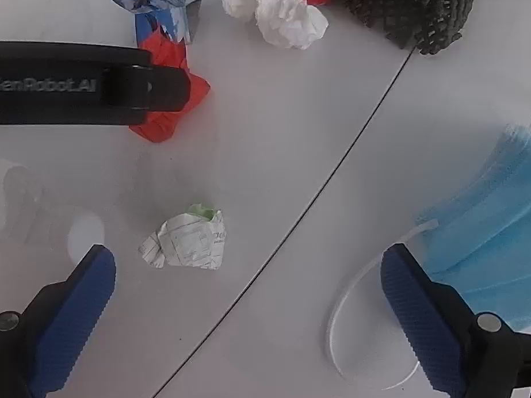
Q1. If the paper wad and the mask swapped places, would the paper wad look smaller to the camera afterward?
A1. no

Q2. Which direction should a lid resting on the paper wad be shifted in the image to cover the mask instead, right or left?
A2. right

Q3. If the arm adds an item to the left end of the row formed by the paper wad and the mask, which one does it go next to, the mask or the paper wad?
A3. the paper wad

